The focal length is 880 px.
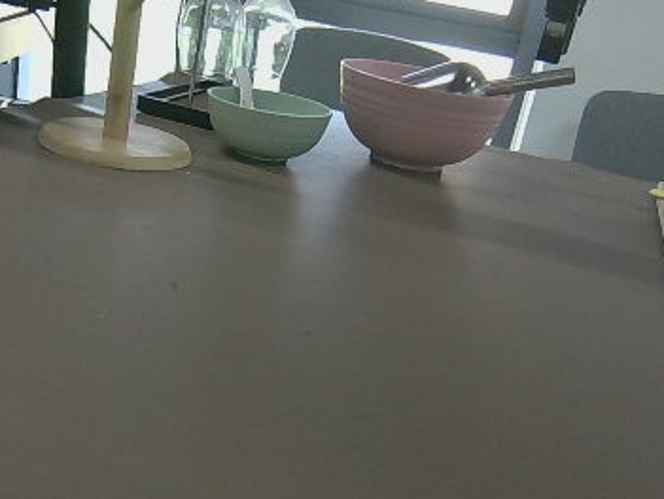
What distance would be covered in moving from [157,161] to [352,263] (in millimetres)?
251

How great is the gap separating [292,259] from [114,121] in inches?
11.75

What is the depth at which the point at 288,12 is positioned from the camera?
1166 millimetres

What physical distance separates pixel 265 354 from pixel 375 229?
29.7 cm

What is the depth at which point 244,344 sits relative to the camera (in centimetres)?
49.9

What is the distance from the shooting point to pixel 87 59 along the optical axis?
42.99 inches

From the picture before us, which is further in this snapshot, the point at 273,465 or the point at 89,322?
the point at 89,322

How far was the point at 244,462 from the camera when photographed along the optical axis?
0.385 metres

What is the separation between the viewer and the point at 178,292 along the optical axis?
0.552 meters

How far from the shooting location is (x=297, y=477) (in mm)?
382

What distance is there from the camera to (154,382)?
434 millimetres

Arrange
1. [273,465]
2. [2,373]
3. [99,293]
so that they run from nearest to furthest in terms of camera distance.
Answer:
[273,465] < [2,373] < [99,293]

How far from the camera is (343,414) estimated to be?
44.6 cm

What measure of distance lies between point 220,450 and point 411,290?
0.921 ft

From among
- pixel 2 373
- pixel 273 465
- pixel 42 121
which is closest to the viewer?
pixel 273 465

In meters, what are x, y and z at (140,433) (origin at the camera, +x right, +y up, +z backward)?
(-0.086, -0.083, -0.388)

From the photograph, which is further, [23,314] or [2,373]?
[23,314]

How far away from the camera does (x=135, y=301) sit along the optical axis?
525 mm

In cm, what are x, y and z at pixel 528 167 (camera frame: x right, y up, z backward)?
(24.8, 10.3, -116.7)

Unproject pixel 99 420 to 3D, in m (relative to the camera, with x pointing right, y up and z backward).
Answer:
(-0.106, -0.078, -0.391)

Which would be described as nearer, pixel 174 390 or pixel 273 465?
pixel 273 465

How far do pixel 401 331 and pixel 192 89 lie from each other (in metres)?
0.573

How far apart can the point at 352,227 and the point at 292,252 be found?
104 millimetres
